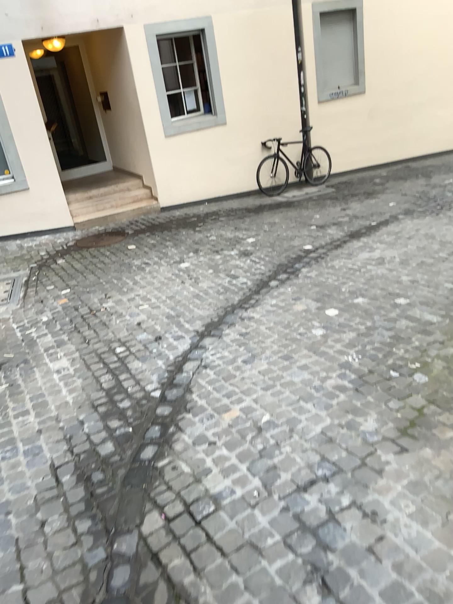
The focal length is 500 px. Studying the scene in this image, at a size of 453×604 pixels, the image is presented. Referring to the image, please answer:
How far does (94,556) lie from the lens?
77.1 inches

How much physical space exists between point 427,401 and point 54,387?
2.25 meters

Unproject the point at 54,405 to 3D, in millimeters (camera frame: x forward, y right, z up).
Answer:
(3041, -1036, -668)

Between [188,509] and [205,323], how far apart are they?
1939 mm

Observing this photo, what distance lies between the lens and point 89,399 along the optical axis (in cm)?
308

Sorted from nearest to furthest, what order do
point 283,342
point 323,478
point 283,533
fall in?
1. point 283,533
2. point 323,478
3. point 283,342

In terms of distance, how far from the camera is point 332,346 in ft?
10.9

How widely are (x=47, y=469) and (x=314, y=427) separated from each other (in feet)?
4.33

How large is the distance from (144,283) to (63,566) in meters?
3.04

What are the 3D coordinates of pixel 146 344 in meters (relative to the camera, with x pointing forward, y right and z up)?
(3.72, -0.59, -0.36)

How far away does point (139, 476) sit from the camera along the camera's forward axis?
233 cm

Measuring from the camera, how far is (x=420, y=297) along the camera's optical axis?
3.71 metres

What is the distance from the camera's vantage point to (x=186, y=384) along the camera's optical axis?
308cm

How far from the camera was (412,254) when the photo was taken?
4.51m

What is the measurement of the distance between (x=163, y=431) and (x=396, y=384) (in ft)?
4.26

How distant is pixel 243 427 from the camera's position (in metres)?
2.56

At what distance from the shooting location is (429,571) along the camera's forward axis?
5.33 ft

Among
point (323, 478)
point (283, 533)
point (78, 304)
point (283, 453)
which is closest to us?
point (283, 533)

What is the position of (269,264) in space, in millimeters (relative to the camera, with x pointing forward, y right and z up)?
(4789, 415, 297)

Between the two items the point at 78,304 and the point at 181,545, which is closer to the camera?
the point at 181,545

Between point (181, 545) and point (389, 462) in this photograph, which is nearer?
point (181, 545)

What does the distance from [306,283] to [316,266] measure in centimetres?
36
